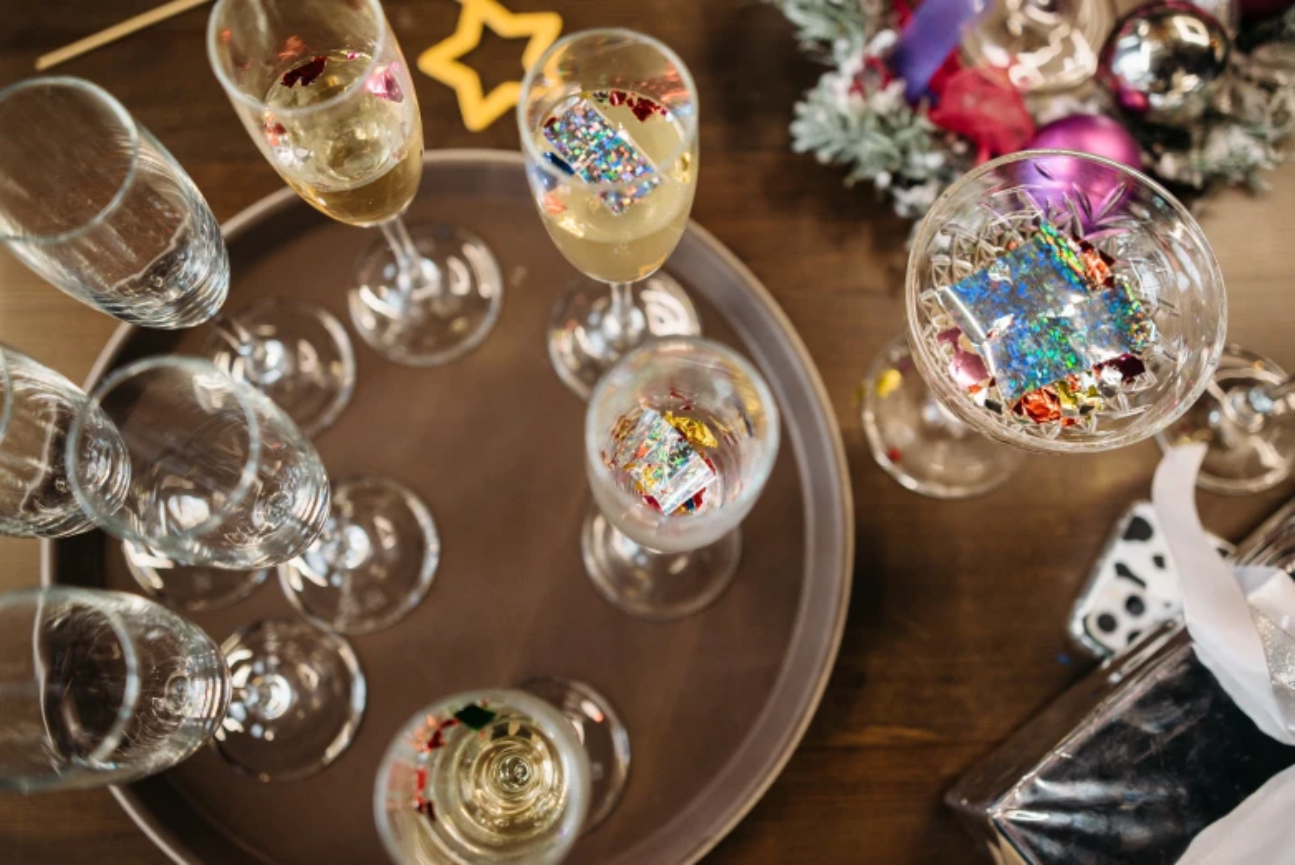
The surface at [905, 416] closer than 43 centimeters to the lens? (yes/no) No
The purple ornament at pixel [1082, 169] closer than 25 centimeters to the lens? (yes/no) No
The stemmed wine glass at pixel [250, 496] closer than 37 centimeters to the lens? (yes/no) No
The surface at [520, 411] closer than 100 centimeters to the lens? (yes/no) Yes
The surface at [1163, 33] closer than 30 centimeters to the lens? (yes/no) No
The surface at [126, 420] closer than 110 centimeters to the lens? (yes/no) Yes
